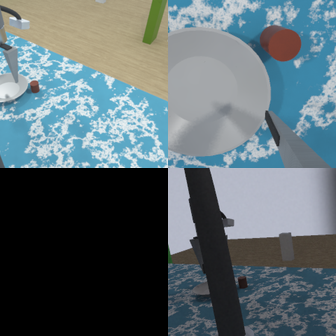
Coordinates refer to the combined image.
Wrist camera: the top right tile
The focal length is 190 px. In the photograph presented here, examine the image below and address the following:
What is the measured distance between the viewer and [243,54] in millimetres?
192

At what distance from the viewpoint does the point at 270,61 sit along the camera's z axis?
21.9 centimetres

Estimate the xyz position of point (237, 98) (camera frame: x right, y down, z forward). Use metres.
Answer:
(-0.018, 0.015, 0.224)

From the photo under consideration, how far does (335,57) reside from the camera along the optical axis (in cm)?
23.2

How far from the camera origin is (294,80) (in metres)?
0.234

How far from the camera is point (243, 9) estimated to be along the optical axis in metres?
0.192

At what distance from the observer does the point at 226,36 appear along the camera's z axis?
0.178 metres

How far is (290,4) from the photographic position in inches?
7.83

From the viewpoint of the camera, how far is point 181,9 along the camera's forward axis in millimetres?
179

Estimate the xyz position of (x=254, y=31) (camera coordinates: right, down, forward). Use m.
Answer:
(0.001, -0.056, 0.202)
